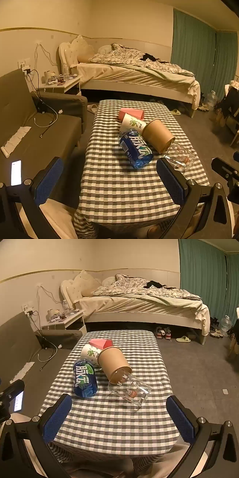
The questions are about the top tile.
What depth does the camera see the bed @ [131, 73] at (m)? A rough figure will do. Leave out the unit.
1.4
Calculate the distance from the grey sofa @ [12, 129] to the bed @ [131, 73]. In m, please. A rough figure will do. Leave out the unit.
1.4
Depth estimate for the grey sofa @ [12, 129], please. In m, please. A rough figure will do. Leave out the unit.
0.6
